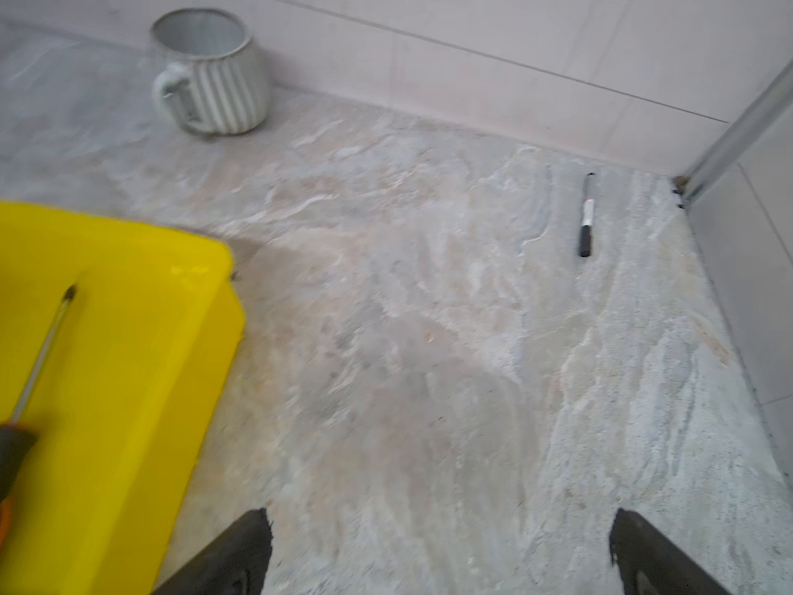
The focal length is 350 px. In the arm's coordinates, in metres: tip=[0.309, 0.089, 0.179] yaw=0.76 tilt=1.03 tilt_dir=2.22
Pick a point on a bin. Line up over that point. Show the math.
Bin: pixel (121, 349)
Spot straight below the gripper: (404, 536)
Gap right in the picture ≈ -0.218 m
Gap up in the picture ≈ 0.109 m
Picture right, in the arm's axes = (cos(yaw), sin(yaw)) = (cos(0.76), sin(0.76)) = (0.725, 0.689)
Picture up, in the arm's axes = (-sin(yaw), cos(yaw)) = (-0.689, 0.725)
Move = gap right * picture right + gap up * picture up = -0.218 * (0.725, 0.689) + 0.109 * (-0.689, 0.725) = (-0.233, -0.071) m
Target = tip + move = (0.309, 0.089) + (-0.233, -0.071) = (0.076, 0.018) m
Distance to move = sqrt((-0.233)^2 + (-0.071)^2) = 0.244 m
Lined up before the move (within 0.02 m)? 0.244 >= 0.02, so no
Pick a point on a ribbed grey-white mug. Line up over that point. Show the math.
Ribbed grey-white mug: pixel (209, 70)
Spot straight below the gripper: (404, 536)
Gap right in the picture ≈ -0.223 m
Gap up in the picture ≈ 0.365 m
Picture right, in the arm's axes = (cos(yaw), sin(yaw)) = (cos(0.76), sin(0.76)) = (0.725, 0.689)
Picture up, in the arm's axes = (-sin(yaw), cos(yaw)) = (-0.689, 0.725)
Move = gap right * picture right + gap up * picture up = -0.223 * (0.725, 0.689) + 0.365 * (-0.689, 0.725) = (-0.413, 0.111) m
Target = tip + move = (0.309, 0.089) + (-0.413, 0.111) = (-0.104, 0.200) m
Distance to move = sqrt((-0.413)^2 + 0.111^2) = 0.428 m
Lined up before the move (within 0.02 m)? 0.428 >= 0.02, so no
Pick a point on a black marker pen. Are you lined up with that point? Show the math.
Black marker pen: pixel (585, 215)
Spot straight below the gripper: (404, 536)
Gap right in the picture ≈ 0.199 m
Gap up in the picture ≈ 0.320 m
Picture right, in the arm's axes = (cos(yaw), sin(yaw)) = (cos(0.76), sin(0.76)) = (0.725, 0.689)
Picture up, in the arm's axes = (-sin(yaw), cos(yaw)) = (-0.689, 0.725)
Move = gap right * picture right + gap up * picture up = 0.199 * (0.725, 0.689) + 0.320 * (-0.689, 0.725) = (-0.076, 0.369) m
Target = tip + move = (0.309, 0.089) + (-0.076, 0.369) = (0.233, 0.458) m
Distance to move = sqrt((-0.076)^2 + 0.369^2) = 0.377 m
Lined up (within 0.02 m)? 0.377 >= 0.02, so no
